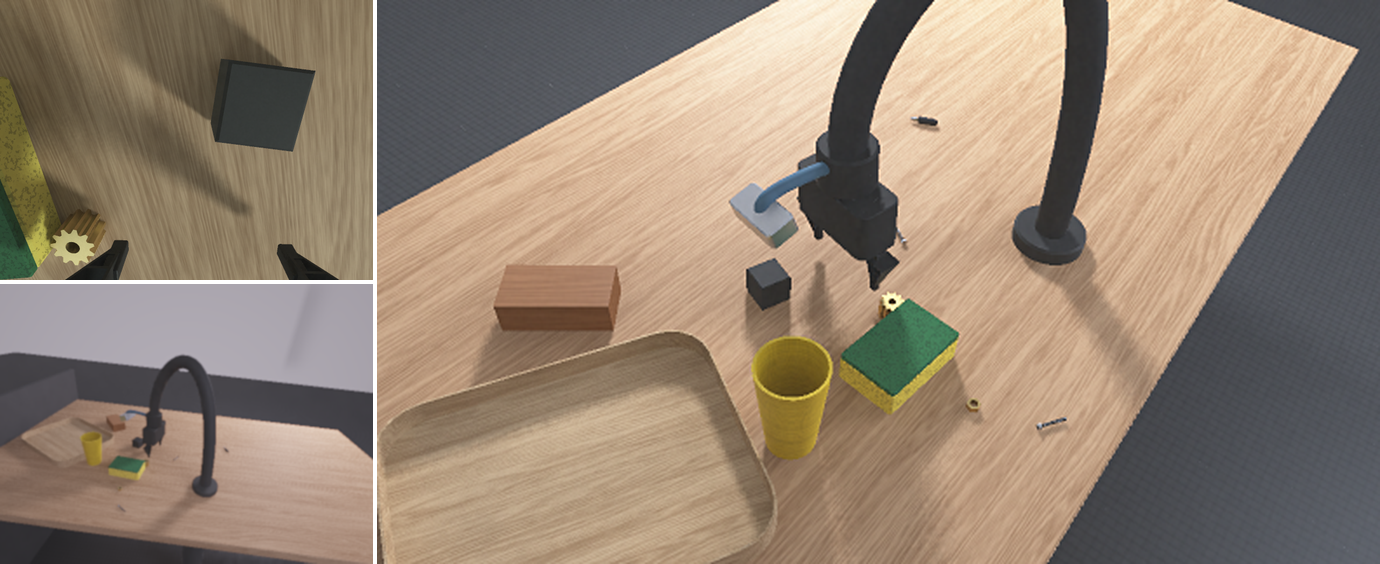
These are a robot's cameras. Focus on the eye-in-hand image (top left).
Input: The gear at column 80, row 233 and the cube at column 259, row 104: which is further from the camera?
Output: the gear
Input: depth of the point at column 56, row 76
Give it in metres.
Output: approx. 0.138m
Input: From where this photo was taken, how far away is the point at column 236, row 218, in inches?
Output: approx. 6.5in
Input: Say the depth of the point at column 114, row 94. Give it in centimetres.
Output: approx. 14.1cm
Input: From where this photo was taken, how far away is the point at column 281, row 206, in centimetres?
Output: approx. 16.1cm
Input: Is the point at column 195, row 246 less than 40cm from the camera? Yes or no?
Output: yes
